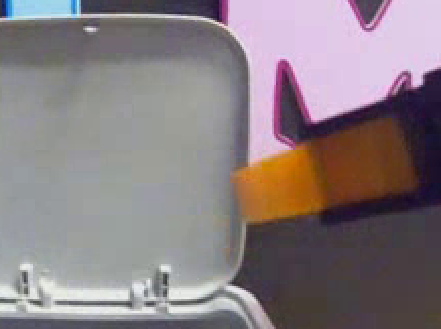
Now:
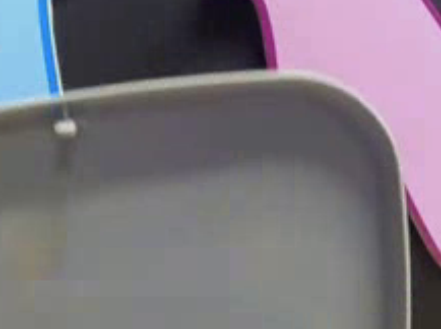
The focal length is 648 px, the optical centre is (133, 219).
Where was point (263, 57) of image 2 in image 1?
[217, 11]
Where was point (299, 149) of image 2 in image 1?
[197, 59]
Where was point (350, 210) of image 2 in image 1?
[220, 92]
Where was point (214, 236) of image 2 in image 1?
[150, 96]
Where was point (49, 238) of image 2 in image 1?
[71, 87]
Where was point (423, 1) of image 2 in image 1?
out of view
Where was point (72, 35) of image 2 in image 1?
out of view
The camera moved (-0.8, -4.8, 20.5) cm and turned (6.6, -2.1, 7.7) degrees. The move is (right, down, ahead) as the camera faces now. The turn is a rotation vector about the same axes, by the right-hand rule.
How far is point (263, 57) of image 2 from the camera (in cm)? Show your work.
Same point in image 1: (217, 11)
Lens distortion: too large to triangulate
Depth ≈ 41.9 cm
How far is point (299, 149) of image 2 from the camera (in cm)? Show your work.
Same point in image 1: (197, 59)
Lens distortion: too large to triangulate
Depth ≈ 18.3 cm
